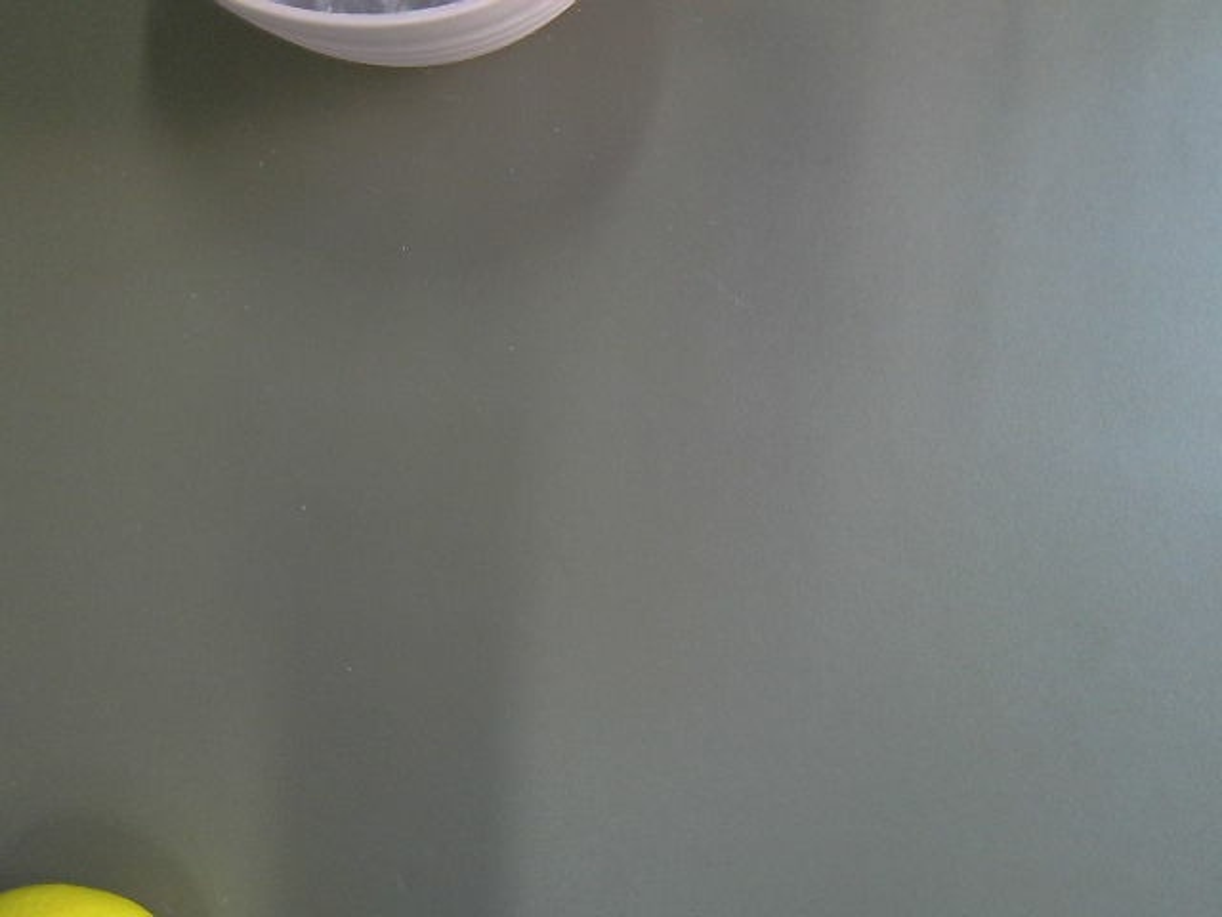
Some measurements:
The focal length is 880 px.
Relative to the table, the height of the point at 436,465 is zero centimetres.
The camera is thirty-five centimetres above the table.
